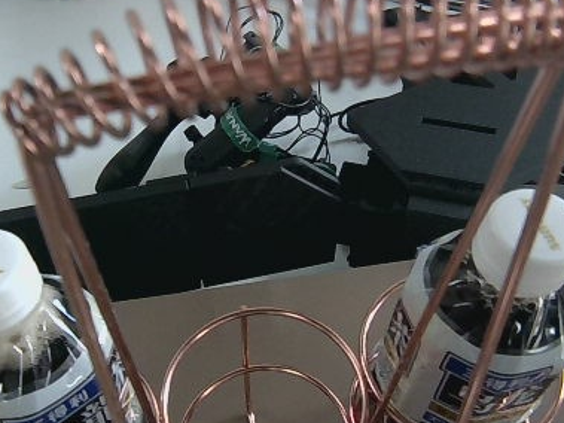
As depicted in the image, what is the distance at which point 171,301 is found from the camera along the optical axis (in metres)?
0.440

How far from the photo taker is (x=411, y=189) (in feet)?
1.575

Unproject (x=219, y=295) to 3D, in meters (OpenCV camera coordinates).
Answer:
(-0.040, 0.054, 0.442)

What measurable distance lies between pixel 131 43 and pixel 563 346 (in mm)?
645

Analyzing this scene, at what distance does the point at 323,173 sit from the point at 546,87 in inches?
13.82

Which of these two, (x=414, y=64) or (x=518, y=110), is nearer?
(x=414, y=64)

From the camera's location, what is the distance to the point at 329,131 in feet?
2.169

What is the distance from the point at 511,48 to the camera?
0.359ft

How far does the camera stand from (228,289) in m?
0.445

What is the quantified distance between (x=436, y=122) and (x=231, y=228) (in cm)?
17.3

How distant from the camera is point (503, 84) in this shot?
548 millimetres

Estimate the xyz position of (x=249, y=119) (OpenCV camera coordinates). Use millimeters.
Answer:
(-26, -73, 557)

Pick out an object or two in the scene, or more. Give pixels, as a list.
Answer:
- copper rack [369, 27]

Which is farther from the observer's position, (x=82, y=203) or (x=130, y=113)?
(x=82, y=203)

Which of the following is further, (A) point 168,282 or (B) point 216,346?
(A) point 168,282

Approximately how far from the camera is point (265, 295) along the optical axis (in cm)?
44.3

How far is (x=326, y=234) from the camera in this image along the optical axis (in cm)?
50.8

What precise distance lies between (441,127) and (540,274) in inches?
12.26
